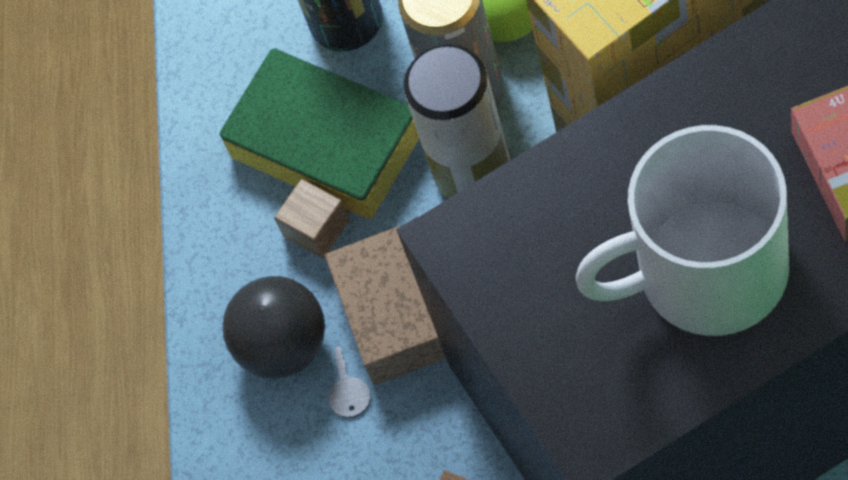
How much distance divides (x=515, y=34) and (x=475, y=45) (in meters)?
0.086

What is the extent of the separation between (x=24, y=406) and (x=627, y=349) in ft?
4.688

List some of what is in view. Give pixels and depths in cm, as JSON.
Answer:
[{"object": "ball", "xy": [273, 327], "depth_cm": 154.6}, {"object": "can", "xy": [455, 116], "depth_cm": 151.3}]

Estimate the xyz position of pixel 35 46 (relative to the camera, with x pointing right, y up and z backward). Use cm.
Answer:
(-45.3, 22.6, -284.3)

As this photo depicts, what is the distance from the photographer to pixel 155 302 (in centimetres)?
268.3

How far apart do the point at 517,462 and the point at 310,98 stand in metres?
0.296

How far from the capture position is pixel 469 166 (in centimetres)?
157.5

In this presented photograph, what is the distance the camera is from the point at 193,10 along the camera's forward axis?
5.667ft

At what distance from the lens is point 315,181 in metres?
1.625

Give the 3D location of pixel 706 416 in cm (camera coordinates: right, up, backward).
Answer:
(15.3, -9.5, -131.8)

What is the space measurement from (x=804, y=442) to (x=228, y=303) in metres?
0.384

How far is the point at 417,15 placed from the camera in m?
1.543

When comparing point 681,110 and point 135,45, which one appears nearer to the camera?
point 681,110

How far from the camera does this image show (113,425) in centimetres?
263.0

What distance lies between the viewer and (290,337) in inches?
60.99

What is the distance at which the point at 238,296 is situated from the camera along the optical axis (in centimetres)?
156.5

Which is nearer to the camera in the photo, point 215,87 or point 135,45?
point 215,87

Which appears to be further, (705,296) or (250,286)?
(250,286)
